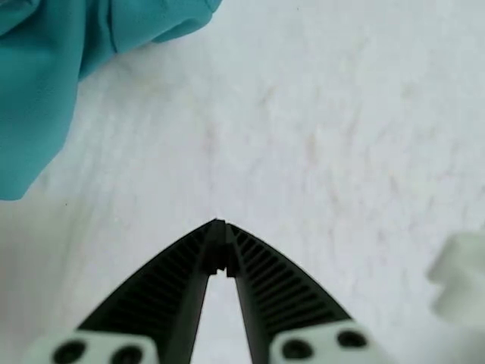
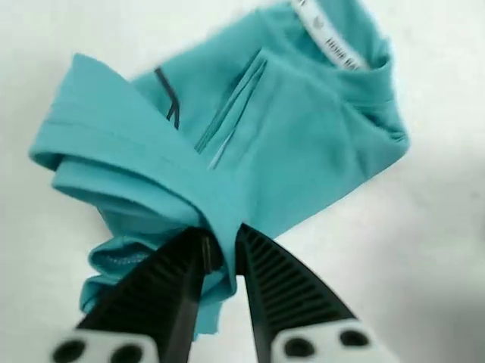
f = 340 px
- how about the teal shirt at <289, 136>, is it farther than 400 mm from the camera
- No.
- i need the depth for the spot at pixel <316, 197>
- 211 mm.
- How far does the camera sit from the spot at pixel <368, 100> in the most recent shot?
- 199 mm.
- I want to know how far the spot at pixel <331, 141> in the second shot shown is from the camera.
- 202 mm.
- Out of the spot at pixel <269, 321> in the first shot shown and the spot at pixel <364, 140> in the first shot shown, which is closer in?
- The spot at pixel <269, 321> in the first shot shown.
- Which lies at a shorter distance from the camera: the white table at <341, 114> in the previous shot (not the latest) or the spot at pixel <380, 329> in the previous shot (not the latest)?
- The white table at <341, 114> in the previous shot (not the latest).
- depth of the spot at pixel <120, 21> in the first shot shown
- 139 mm.
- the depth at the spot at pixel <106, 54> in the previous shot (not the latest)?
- 151 mm.
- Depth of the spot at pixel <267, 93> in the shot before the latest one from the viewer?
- 182 mm.
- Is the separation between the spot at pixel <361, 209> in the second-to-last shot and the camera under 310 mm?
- Yes.
